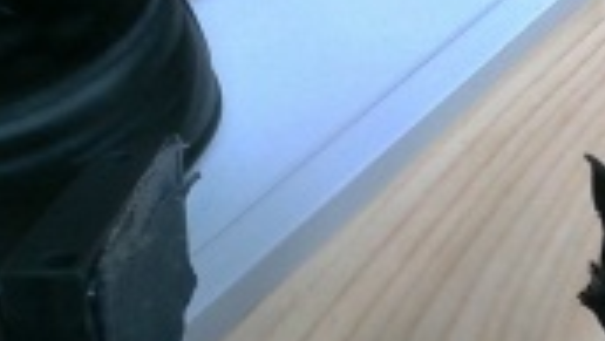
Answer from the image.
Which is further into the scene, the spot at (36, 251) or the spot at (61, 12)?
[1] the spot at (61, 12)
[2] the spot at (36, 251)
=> [1] the spot at (61, 12)
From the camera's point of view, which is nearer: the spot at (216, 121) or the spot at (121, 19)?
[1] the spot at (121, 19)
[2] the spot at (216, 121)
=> [1] the spot at (121, 19)
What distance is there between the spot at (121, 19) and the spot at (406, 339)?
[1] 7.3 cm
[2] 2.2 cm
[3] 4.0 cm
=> [1] 7.3 cm
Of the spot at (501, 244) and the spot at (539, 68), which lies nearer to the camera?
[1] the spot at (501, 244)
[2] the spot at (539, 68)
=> [1] the spot at (501, 244)
